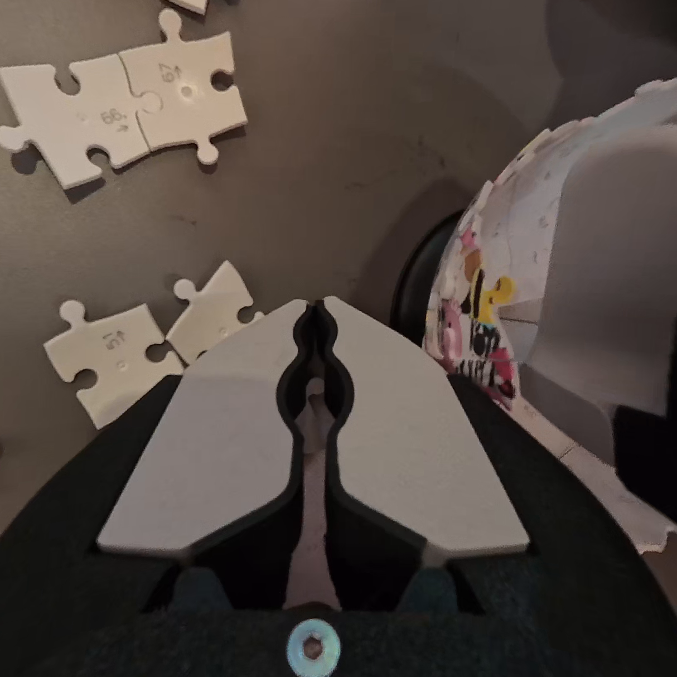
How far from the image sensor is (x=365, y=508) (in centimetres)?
6.8

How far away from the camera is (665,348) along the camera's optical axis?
0.240ft

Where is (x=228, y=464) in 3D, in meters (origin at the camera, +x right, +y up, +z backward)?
(-0.019, -0.021, -0.075)

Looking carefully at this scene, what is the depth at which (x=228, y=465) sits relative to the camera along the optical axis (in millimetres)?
74

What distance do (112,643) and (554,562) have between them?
56 millimetres

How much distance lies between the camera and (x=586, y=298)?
8.3cm

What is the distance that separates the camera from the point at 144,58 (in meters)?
0.115

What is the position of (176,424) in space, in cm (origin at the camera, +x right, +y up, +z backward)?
(-3.0, -1.6, -8.2)

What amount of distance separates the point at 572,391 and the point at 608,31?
19.1 centimetres

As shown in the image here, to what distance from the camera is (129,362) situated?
0.397ft

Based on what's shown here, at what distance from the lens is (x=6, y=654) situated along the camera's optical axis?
0.050 meters

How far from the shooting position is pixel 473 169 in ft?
0.561
